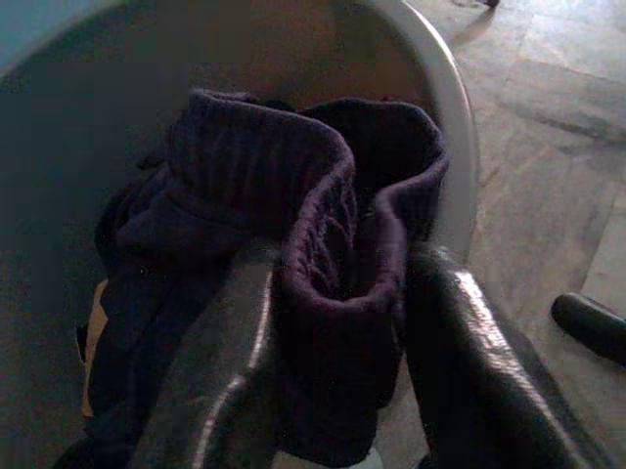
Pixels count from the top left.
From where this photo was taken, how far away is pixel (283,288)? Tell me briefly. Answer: That's 7.1 centimeters.
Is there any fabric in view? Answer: Yes, there is.
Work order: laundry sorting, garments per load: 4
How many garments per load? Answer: 4 garments
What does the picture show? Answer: Two shiny black gripper fingers are at a dark purplish ribbed garment in a pale round container, with grey tiled flooring beside it.
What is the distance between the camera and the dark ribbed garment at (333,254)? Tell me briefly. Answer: Its depth is about 8.8 centimeters.
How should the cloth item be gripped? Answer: Pinch a thick fold of its ribbed edge firmly, then lift slowly so it doesn't snag on the container.
